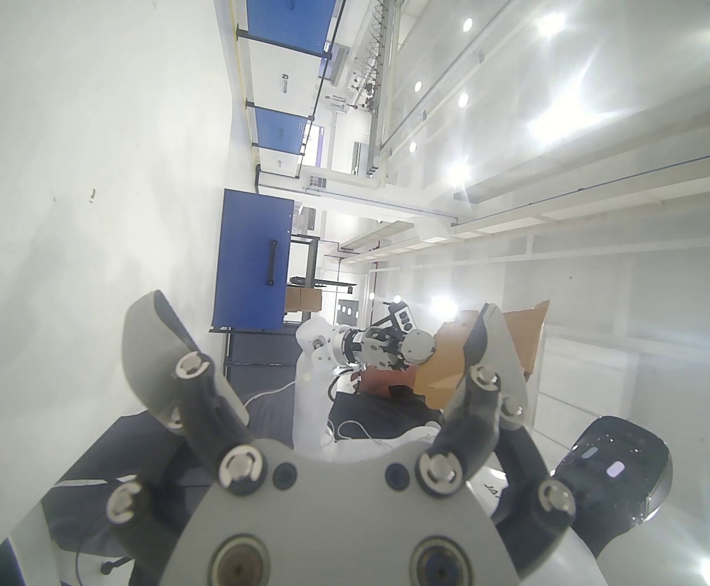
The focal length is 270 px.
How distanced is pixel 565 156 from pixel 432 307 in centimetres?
413.6

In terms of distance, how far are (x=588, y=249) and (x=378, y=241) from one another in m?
5.093

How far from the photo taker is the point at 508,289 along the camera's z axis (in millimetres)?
5560

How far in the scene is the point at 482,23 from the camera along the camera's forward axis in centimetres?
383.1

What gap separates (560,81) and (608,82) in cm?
62.3

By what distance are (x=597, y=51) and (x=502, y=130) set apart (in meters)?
1.643

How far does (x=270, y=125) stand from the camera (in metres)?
4.475

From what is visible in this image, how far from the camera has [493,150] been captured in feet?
15.520

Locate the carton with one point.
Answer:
(520, 334)

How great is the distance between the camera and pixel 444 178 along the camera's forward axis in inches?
235.59

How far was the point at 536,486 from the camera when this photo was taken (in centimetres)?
6.5

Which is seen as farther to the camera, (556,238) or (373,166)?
(373,166)

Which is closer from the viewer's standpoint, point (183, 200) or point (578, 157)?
point (183, 200)

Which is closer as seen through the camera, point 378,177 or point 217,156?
point 217,156

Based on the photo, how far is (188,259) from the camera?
45.5cm

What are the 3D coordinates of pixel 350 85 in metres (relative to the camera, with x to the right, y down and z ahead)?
(0.139, -4.719, 5.877)

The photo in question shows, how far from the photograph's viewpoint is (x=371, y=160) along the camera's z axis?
6335 millimetres

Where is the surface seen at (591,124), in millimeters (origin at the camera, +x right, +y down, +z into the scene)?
(3364, -2298, 3332)
